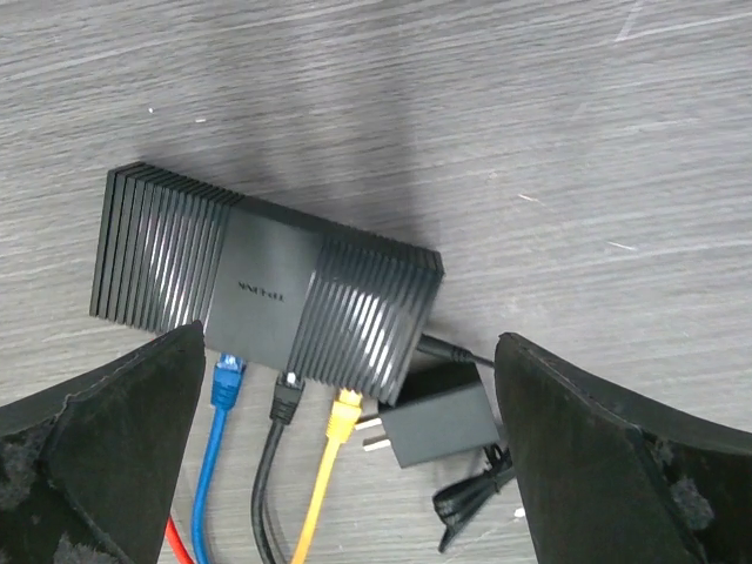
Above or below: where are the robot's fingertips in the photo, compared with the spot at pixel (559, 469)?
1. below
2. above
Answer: 2.
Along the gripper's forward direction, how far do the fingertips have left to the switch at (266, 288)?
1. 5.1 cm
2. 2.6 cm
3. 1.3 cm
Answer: 1.
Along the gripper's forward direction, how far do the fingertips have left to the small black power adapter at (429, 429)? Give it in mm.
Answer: 14 mm.
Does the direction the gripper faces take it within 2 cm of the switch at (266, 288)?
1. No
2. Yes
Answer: 1.
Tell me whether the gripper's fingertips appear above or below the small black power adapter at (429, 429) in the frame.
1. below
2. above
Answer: 2.
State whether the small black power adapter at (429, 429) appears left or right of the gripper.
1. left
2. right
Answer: 2.
